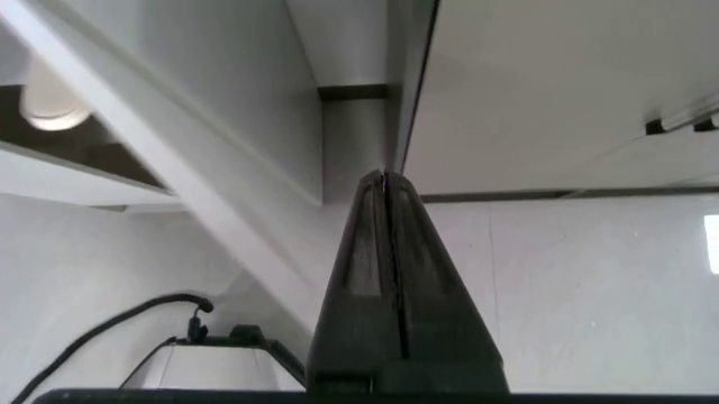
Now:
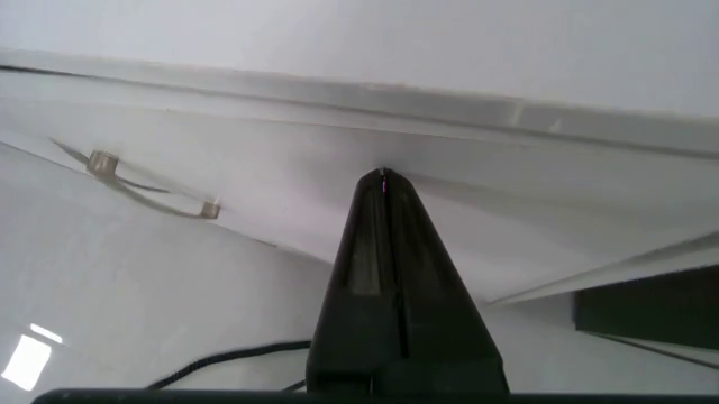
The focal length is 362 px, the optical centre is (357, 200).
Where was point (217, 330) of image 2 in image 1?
[87, 307]
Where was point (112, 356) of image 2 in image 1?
out of view
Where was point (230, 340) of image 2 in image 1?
[103, 311]
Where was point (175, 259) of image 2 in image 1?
[20, 256]
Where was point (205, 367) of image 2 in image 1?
[86, 343]
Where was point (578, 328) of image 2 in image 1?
hidden
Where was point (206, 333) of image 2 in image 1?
[76, 314]
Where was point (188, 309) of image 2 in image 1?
[49, 298]
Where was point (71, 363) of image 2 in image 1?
out of view
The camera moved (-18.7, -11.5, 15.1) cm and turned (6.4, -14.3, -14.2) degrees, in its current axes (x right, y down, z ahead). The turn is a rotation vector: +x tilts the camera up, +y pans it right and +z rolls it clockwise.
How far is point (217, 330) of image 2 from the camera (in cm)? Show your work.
In image 1: (87, 307)
Lens distortion: small
Corrected for the turn = (87, 307) rotated by (-6.4, 14.3, 14.2) degrees = (183, 281)
Shift in y = 281 - 330 = -49 px
Pixels from centre = 281 - 200 = 81 px
Depth = (focal length · move down - pixels from centre · move ahead) / shift = (362 · (-11.5) - 81 · 15.1) / (-49) = (-4163 - 1223.1) / (-49) = -5386.1 / (-49) = 109.9 cm
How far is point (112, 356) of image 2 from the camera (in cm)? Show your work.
In image 1: out of view, so can't triangulate
Depth by eye ≈ 115.4 cm
